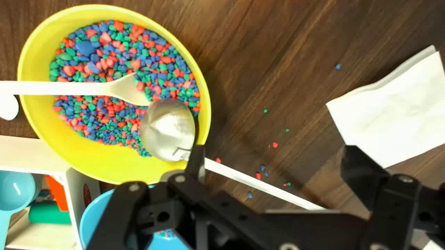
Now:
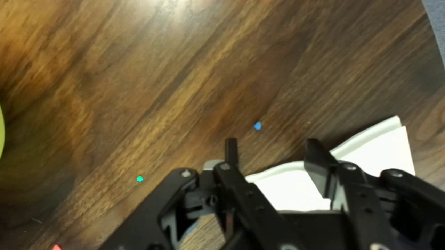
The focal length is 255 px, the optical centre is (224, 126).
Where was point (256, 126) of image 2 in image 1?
[337, 67]
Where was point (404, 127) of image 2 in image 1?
[437, 52]
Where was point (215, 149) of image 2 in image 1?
[310, 86]
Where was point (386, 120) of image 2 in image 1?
[424, 49]
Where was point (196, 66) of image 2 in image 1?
[297, 35]
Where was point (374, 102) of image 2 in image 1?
[416, 38]
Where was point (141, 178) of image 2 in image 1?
[266, 110]
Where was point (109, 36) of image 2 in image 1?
[245, 27]
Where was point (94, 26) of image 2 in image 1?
[237, 23]
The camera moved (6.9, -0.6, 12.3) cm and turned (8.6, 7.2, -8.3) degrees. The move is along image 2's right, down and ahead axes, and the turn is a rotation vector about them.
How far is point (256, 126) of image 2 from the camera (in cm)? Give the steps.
Match in image 1: (337, 67)
Lens distortion: small
Without the rotation = (337, 67) rotated by (-8.6, -7.2, 8.3) degrees = (303, 121)
Shift in x = 303 − 256 = 47 px
Pixels from centre = 303 − 224 = 79 px
Depth = (focal length × move right − pixels from centre × move ahead) / shift = (255 × 6.9 − 79 × 12.3) / 47 = (1759.5 − 971.7) / 47 = 787.8 / 47 = 16.8 cm
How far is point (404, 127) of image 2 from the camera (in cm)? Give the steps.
Match in image 1: (437, 52)
Lens distortion: small
Without the rotation = (437, 52) rotated by (-8.6, -7.2, 8.3) degrees = (389, 122)
Shift in x = 389 − 404 = -15 px
Pixels from centre = 389 − 224 = 165 px
Depth = (focal length × move right − pixels from centre × move ahead) / shift = (255 × 6.9 − 165 × 12.3) / (-15) = (1759.5 − 2029.5) / (-15) = -270 / (-15) = 18.0 cm
